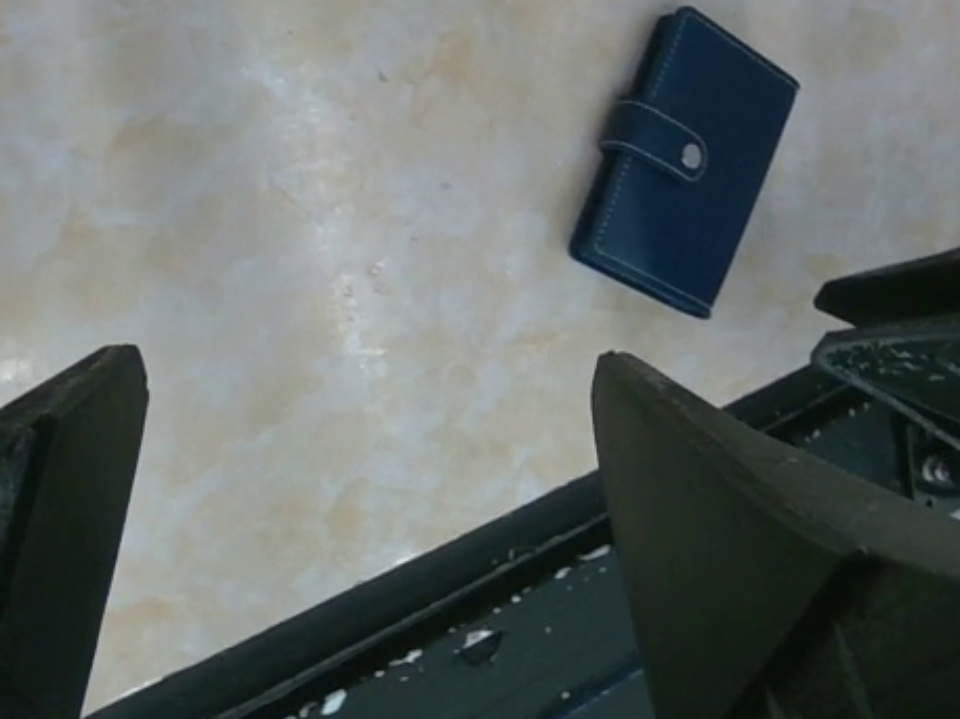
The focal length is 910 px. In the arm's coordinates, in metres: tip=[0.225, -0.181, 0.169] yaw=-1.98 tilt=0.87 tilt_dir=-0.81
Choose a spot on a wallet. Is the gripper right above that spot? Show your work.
Wallet: pixel (690, 137)
Going straight down, the gripper lands at: (158, 279)
Error right in the image ≈ 0.198 m
Error up in the image ≈ 0.049 m
Image right, in the arm's axes = (cos(yaw), sin(yaw)) = (cos(-1.98), sin(-1.98)) = (-0.398, -0.917)
Image up, in the arm's axes = (-sin(yaw), cos(yaw)) = (0.917, -0.398)
Move = error right × image right + error up × image up = 0.198 × (-0.398, -0.917) + 0.049 × (0.917, -0.398) = (-0.034, -0.201) m
Goal = tip + move = (0.225, -0.181) + (-0.034, -0.201) = (0.191, -0.382) m
Length of the move = √((-0.034)² + (-0.201)²) = 0.204 m
Lined up (within 0.02 m)? 0.204 ≥ 0.02, so no
